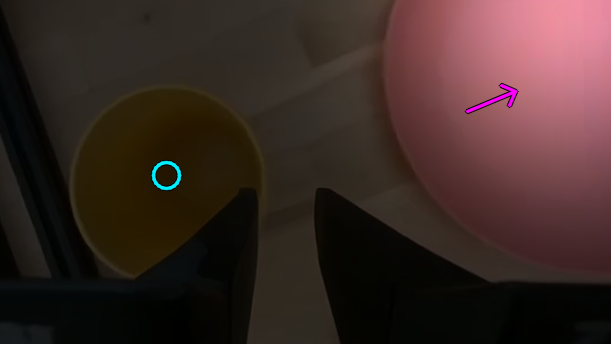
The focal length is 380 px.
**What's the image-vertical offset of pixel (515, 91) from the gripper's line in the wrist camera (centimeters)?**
Up 0.4 cm

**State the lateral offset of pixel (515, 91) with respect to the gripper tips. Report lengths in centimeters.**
Right 15.8 cm

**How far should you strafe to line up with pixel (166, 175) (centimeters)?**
Left 6.0 cm

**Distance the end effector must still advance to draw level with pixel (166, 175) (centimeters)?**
10.3 cm

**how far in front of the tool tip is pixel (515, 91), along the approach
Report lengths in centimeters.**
13.8 cm

